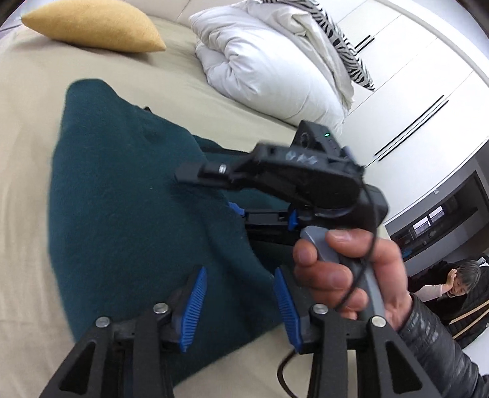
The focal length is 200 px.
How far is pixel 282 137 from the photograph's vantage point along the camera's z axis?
516mm

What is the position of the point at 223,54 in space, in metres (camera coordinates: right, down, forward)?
(-0.058, -0.438, 0.504)

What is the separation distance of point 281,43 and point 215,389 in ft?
2.120

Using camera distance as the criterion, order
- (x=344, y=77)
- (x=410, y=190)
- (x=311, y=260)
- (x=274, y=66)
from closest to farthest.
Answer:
(x=311, y=260) → (x=274, y=66) → (x=344, y=77) → (x=410, y=190)

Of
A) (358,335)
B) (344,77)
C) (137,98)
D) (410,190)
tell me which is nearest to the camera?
(358,335)

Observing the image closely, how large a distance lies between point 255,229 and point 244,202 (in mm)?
53

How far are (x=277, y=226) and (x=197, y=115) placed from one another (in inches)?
9.83

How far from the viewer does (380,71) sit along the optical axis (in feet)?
4.209

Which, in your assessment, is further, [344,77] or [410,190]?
[410,190]

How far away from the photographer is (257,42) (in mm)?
390

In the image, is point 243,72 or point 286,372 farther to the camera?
point 243,72

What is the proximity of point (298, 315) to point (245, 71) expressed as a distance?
48.8 centimetres

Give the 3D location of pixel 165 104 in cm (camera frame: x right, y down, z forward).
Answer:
(-12.6, -15.7, 29.0)

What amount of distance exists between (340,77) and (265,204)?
0.620 m

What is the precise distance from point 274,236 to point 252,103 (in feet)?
1.334

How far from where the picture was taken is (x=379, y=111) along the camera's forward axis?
4.429 feet

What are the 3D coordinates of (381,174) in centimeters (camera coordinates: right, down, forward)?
(112.6, -22.2, 140.2)

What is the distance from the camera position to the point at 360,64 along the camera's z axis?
0.498 metres

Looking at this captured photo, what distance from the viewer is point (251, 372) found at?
5.14 inches

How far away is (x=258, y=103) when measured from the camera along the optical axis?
0.480 meters

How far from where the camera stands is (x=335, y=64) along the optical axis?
0.509 m

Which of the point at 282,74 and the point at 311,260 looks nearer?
the point at 311,260

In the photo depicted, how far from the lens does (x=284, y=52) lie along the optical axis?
16.36 inches
